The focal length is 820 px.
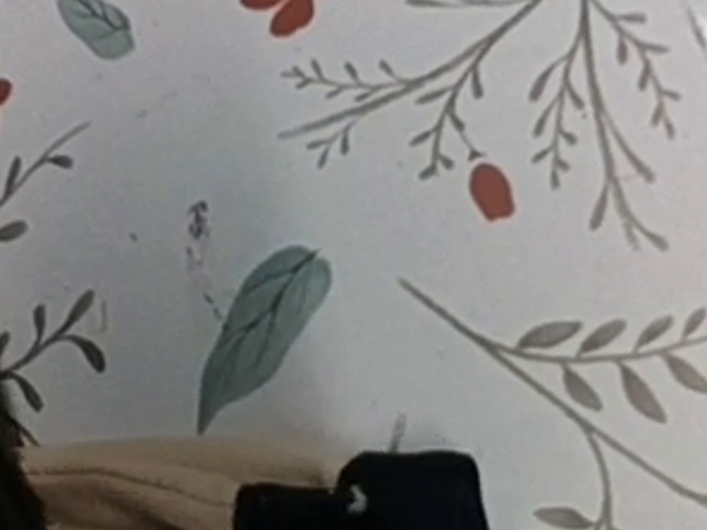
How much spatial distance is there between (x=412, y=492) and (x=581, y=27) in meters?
0.07

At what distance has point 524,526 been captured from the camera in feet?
0.32

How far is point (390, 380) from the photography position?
107 millimetres

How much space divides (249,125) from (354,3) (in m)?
0.03

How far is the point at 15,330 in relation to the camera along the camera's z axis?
0.12 m

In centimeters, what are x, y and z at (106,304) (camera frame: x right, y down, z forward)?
(-3.8, 0.6, 12.0)

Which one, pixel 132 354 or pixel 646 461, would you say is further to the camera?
pixel 132 354

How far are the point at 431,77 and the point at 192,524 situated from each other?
0.235 ft

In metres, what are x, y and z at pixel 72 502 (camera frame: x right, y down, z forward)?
(-0.041, 0.034, 0.110)

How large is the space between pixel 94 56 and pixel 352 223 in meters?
0.06

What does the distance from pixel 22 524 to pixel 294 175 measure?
0.202 ft

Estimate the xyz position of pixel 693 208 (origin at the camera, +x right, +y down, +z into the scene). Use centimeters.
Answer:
(4.6, -0.8, 10.3)

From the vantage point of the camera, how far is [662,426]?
3.83 inches

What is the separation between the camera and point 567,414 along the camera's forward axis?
10.1 centimetres

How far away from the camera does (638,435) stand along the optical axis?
0.10 metres

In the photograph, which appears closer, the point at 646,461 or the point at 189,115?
the point at 646,461

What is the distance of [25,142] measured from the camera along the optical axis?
0.435 feet

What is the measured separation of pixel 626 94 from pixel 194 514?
0.08 metres

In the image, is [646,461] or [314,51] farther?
[314,51]

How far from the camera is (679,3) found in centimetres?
11.1

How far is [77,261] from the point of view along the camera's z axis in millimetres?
124
